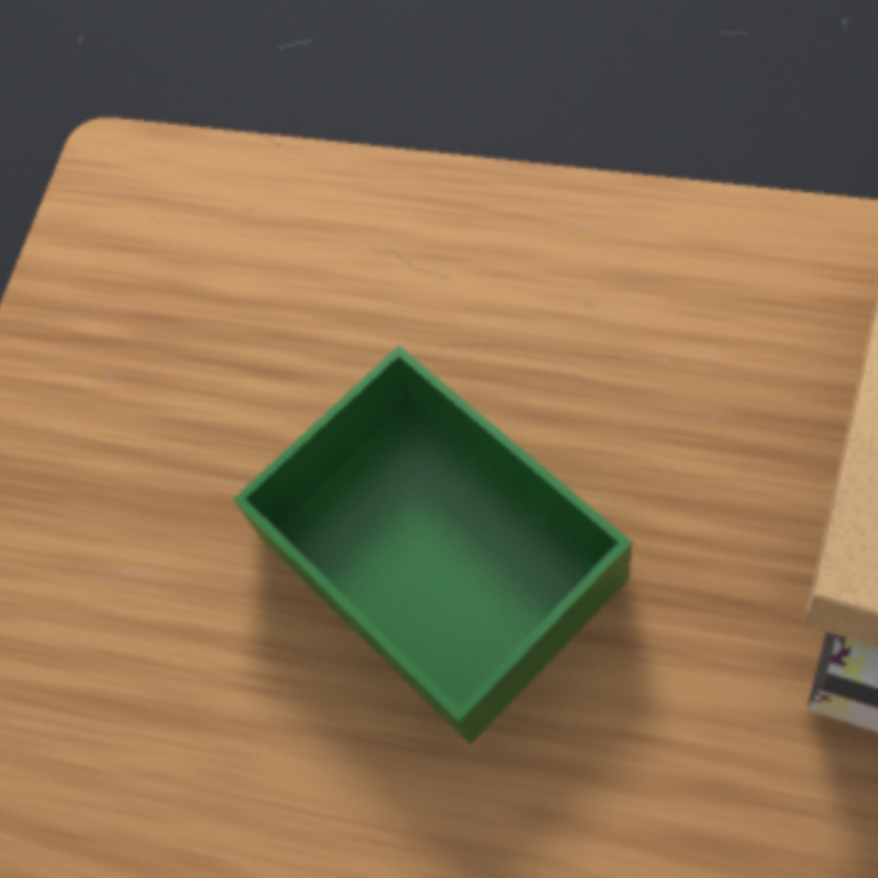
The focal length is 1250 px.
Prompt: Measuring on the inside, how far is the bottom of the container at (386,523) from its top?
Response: 2.5 cm

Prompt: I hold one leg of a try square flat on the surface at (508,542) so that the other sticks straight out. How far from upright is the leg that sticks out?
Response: 0°

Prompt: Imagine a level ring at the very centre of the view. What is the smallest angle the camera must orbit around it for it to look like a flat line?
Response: 64°

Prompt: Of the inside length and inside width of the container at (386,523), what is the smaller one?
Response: 5.2 cm

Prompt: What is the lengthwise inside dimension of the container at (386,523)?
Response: 7.3 cm

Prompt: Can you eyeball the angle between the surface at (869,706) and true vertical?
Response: 1°

